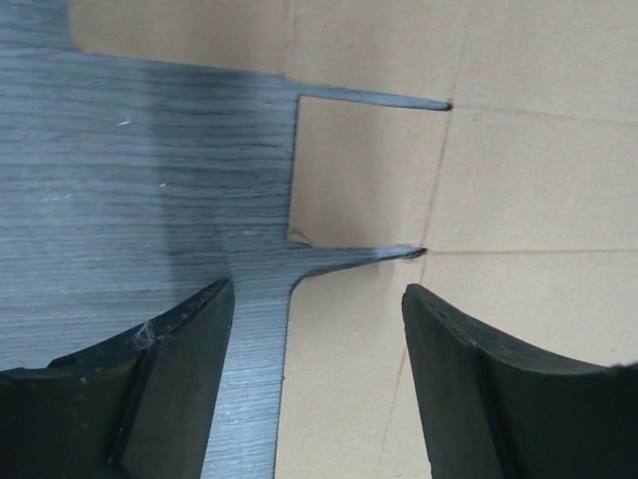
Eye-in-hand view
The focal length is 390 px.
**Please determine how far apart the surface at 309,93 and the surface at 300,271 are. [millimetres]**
They're about 67 mm apart.

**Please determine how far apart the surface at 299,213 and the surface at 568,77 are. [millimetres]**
They're about 120 mm apart.

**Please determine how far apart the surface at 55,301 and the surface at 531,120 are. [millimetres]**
They're about 193 mm apart.

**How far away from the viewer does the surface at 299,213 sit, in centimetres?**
The camera is 14.6 cm from the surface at 299,213.

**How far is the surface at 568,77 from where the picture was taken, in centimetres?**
About 15.3 cm.

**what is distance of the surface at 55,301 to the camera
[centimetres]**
It's 13.5 cm away.

